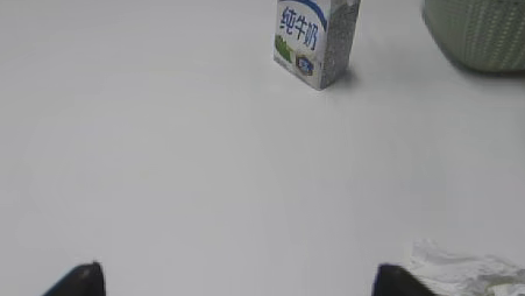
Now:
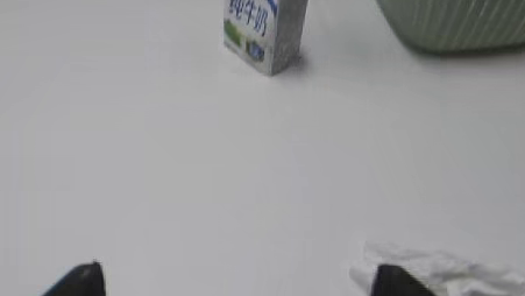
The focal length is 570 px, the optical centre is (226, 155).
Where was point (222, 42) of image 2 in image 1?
[273, 57]
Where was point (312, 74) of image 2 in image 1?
[361, 88]
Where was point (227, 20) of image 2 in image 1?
[278, 36]
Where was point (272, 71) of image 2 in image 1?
[321, 85]
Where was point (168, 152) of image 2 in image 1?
[218, 155]
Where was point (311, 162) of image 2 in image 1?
[358, 170]
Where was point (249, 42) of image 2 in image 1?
[299, 56]
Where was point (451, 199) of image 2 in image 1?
[500, 210]
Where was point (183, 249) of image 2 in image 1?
[231, 245]
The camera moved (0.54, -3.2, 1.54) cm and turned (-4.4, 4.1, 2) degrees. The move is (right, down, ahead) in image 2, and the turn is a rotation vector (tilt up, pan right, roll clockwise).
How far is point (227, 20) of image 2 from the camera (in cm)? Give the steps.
Match in image 1: (278, 36)
Lens distortion: small
Without the rotation = (278, 36) rotated by (4.4, -4.1, -2) degrees = (233, -11)
Shift in y = -11 - 20 = -31 px
Pixels from centre = -11 - 155 = -166 px
Depth = (focal length · move down - pixels from centre · move ahead) / shift = (570 · (-3.2) - (-166) · 1.54) / (-31) = (-1824 - (-255.64)) / (-31) = -1568.36 / (-31) = 50.6 cm
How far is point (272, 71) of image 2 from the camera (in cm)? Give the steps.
Match in image 1: (321, 85)
Lens distortion: small
Without the rotation = (321, 85) rotated by (4.4, -4.1, -2) degrees = (277, 38)
Shift in y = 38 - 71 = -33 px
Pixels from centre = 38 - 155 = -117 px
Depth = (focal length · move down - pixels from centre · move ahead) / shift = (570 · (-3.2) - (-117) · 1.54) / (-33) = (-1824 - (-180.18)) / (-33) = -1643.82 / (-33) = 49.8 cm
